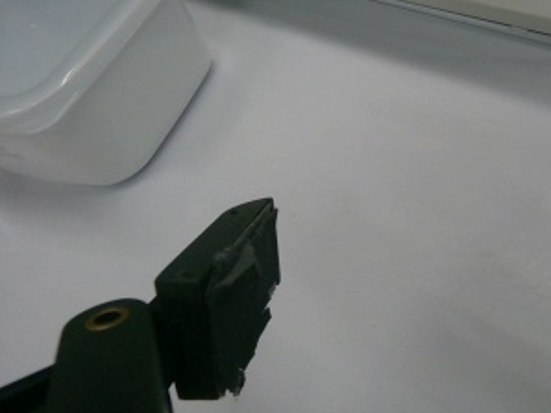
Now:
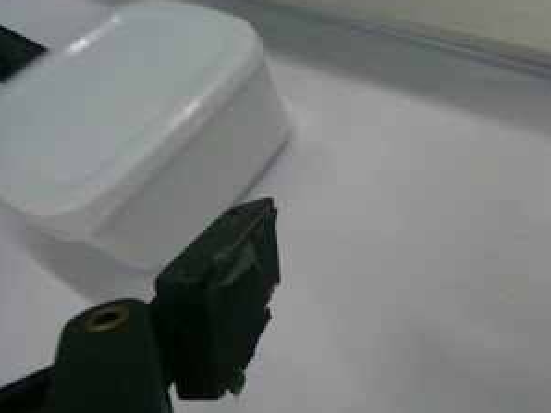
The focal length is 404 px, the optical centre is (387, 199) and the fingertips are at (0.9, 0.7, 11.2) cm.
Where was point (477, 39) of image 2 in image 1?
[507, 13]
